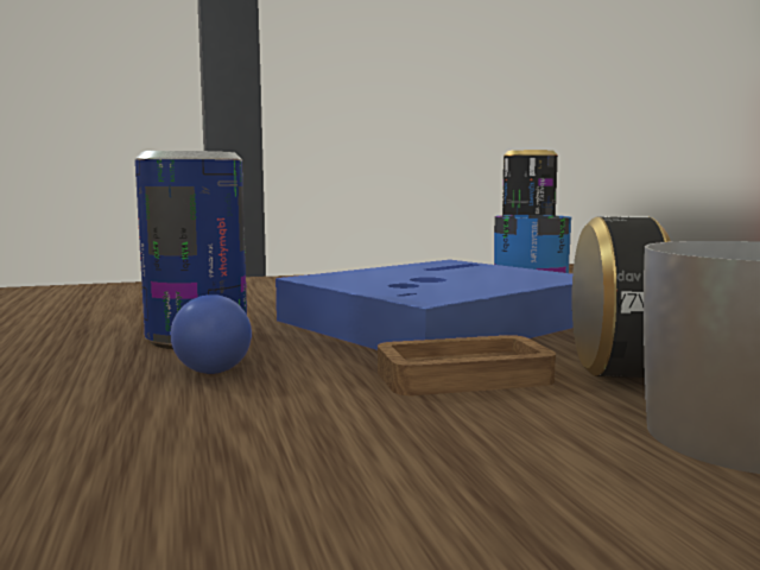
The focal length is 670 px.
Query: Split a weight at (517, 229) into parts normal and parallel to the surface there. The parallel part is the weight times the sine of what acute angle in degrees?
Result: 90
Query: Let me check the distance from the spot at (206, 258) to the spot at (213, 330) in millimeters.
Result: 78
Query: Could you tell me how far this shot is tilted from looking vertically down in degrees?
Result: 81
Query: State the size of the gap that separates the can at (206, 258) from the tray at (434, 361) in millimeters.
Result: 111
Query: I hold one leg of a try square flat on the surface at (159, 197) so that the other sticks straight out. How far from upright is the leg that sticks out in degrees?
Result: 90
